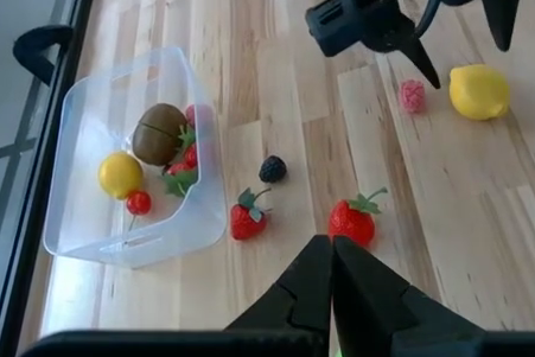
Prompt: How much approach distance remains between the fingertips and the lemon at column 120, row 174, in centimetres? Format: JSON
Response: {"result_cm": 26.7}

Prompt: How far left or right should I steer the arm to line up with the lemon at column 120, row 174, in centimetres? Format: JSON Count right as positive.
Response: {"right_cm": -19.3}

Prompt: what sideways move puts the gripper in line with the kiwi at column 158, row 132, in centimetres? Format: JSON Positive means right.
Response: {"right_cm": -15.5}

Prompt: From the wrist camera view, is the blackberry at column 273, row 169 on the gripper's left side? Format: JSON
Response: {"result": true}

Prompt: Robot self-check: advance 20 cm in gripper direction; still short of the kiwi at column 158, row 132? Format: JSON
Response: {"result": true}

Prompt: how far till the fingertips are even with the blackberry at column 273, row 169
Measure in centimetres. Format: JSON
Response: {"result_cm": 23.8}

